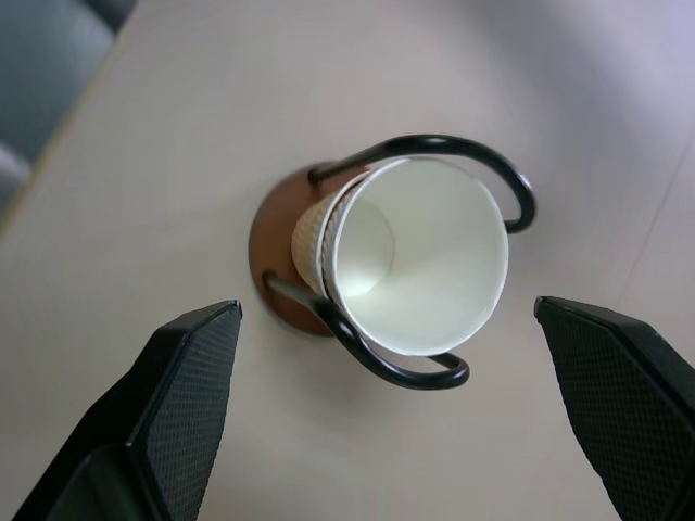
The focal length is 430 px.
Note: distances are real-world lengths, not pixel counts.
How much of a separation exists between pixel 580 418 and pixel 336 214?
0.375 ft

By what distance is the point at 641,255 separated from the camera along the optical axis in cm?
37.4

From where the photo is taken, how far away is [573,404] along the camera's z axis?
0.09 m

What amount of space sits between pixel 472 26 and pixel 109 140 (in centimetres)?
24.3

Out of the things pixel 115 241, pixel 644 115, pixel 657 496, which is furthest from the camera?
pixel 644 115

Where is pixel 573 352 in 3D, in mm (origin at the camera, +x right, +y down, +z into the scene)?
(48, 19, 87)

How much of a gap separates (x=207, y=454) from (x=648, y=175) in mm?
432

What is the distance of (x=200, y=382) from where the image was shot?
0.249ft

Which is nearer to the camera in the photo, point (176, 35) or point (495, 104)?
point (176, 35)

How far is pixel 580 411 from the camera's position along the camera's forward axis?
8.5 centimetres

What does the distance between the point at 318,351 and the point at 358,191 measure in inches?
4.88

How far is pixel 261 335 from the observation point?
0.25 metres

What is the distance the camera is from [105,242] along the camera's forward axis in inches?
8.46

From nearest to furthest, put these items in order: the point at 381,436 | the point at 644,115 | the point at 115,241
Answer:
the point at 115,241
the point at 381,436
the point at 644,115

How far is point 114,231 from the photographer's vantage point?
0.709 feet

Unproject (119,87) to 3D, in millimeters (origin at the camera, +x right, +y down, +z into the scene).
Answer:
(-112, -88, 214)

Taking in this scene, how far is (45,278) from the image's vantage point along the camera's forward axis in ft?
0.68

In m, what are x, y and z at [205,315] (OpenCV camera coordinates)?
(-0.027, 0.011, 0.086)

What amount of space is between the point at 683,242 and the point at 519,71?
24.1 cm

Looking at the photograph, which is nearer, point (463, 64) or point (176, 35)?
point (176, 35)

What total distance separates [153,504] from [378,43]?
10.51 inches

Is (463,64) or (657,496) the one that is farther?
(463,64)

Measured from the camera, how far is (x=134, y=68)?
216 mm
